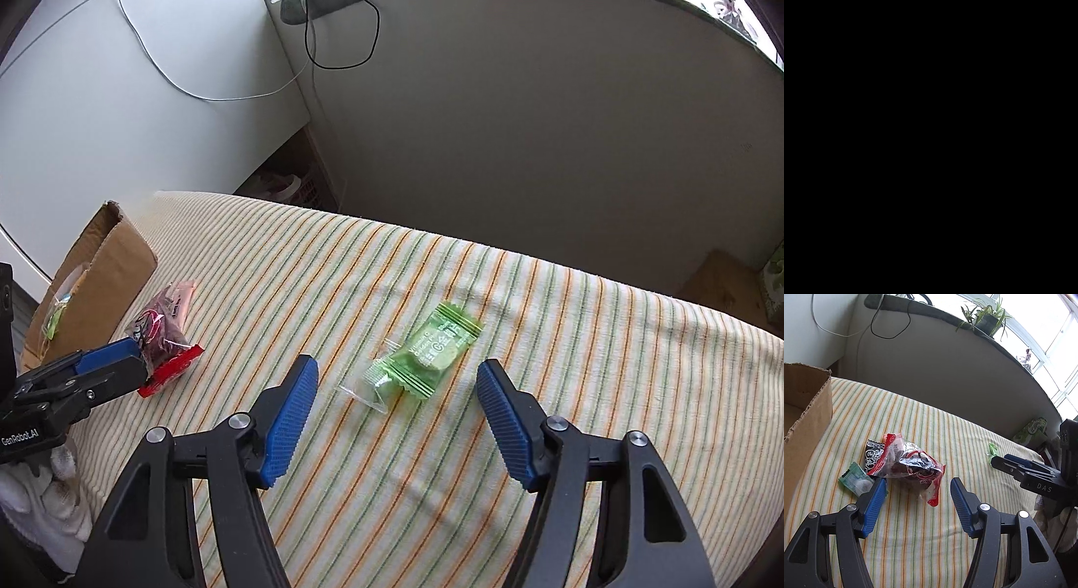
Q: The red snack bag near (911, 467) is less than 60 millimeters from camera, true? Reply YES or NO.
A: NO
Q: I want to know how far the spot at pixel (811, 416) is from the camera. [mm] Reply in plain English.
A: As far as I can tell, the spot at pixel (811, 416) is 79 millimeters from the camera.
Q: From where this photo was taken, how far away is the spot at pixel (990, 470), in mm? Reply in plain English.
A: Relative to the camera, the spot at pixel (990, 470) sits at a depth of 216 millimeters.
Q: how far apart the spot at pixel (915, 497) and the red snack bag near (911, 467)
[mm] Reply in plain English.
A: The distance of the spot at pixel (915, 497) from the red snack bag near (911, 467) is about 39 millimeters.
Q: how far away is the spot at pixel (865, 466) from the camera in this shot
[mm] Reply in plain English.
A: The camera sees the spot at pixel (865, 466) at a depth of 123 millimeters.
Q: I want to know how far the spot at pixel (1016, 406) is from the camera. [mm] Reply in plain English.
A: The spot at pixel (1016, 406) lies at roughly 674 millimeters from the camera.
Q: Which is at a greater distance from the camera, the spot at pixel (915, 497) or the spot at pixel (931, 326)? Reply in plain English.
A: Depth comparison of the spot at pixel (915, 497) and the spot at pixel (931, 326): the farther is the spot at pixel (931, 326).
